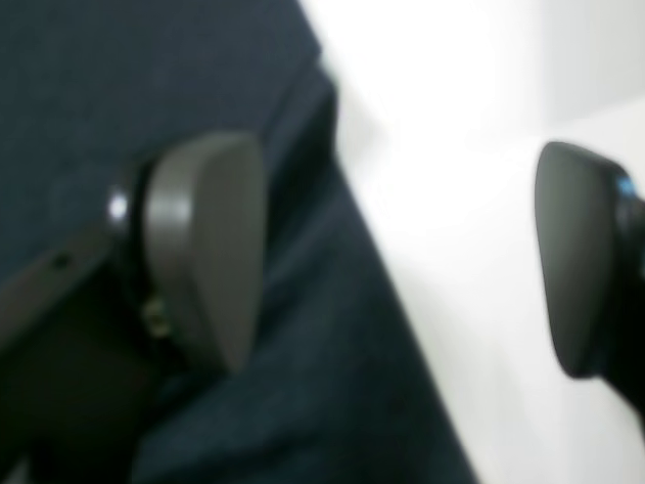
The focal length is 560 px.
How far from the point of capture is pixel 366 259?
0.177m

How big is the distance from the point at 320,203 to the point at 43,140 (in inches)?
3.13

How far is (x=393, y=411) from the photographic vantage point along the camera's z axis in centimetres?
17.2

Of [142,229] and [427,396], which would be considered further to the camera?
[427,396]

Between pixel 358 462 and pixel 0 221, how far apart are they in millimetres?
120

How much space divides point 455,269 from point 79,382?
0.130 metres

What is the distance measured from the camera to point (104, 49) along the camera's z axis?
6.85 inches

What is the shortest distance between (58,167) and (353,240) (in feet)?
0.283

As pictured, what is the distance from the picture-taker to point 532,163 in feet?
0.634

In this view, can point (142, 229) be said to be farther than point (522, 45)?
No

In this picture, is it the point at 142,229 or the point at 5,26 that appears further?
the point at 5,26

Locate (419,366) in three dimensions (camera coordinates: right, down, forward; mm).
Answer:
(31, 39, 175)

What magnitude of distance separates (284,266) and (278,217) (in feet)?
0.050

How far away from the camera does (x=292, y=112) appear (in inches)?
7.08

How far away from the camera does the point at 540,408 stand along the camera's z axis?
0.180 m

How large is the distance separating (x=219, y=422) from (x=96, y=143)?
0.087 meters

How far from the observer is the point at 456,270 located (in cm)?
18.2

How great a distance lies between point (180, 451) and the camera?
0.532 ft

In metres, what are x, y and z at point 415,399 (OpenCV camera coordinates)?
(0.029, 0.049, 0.173)

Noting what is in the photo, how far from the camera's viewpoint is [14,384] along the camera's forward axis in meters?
0.067

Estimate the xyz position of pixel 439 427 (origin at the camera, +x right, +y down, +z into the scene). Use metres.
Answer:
(0.037, 0.058, 0.173)
